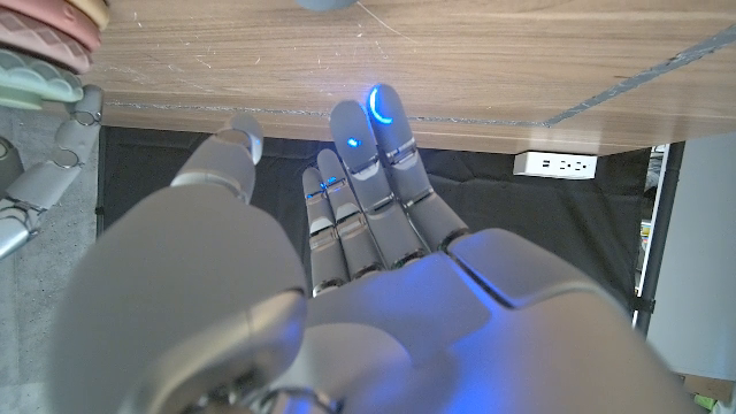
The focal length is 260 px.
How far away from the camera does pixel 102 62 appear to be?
12.34 inches

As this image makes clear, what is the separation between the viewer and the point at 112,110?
1.940 ft

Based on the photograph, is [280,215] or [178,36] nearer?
[178,36]

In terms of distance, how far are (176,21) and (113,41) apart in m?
0.11

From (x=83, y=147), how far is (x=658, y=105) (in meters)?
0.54

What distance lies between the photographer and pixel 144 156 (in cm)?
82.6

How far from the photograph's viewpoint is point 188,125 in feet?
2.21

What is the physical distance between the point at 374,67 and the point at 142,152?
0.92 metres

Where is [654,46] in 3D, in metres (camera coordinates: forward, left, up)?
(0.184, -0.208, 0.109)

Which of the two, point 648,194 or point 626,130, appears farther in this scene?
point 648,194

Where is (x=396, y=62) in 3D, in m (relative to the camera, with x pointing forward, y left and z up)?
(0.243, -0.032, 0.130)

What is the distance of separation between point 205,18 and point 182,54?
0.09 m

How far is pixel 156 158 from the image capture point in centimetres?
81.4

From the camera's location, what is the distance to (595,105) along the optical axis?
0.29m

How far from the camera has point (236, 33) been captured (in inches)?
8.72

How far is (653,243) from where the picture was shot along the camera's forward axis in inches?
20.58

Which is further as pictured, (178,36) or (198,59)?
(198,59)

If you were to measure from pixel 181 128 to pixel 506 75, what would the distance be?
807 mm

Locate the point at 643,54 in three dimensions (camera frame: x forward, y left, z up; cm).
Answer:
(19.4, -21.2, 11.0)

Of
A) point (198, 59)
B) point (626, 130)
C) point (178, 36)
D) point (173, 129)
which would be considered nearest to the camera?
point (178, 36)

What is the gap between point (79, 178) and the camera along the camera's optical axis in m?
0.84

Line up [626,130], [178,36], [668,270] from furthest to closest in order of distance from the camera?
[668,270], [626,130], [178,36]

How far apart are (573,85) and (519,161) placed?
0.38m
